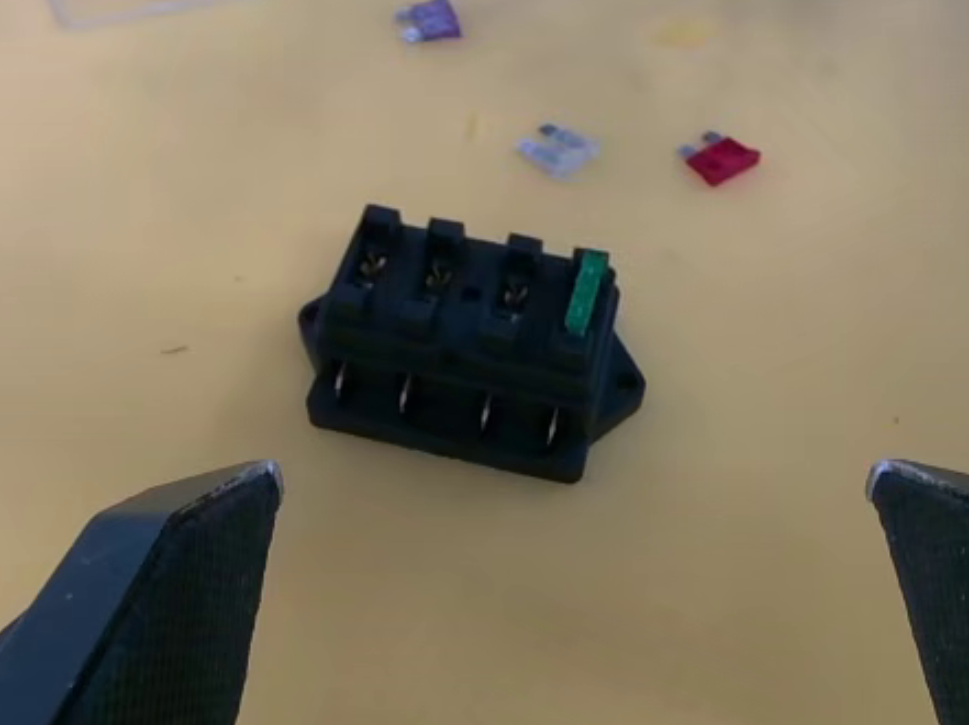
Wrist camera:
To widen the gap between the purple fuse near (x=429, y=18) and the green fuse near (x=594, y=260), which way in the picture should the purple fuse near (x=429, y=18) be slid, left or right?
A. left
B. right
A. left
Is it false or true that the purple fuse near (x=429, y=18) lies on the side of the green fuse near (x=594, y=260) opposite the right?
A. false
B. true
B. true
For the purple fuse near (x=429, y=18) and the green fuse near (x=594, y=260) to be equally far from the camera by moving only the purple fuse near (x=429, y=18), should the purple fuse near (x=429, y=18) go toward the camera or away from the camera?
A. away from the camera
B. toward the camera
B. toward the camera
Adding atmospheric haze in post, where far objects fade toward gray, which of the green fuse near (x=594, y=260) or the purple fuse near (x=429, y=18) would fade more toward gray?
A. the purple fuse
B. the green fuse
A. the purple fuse
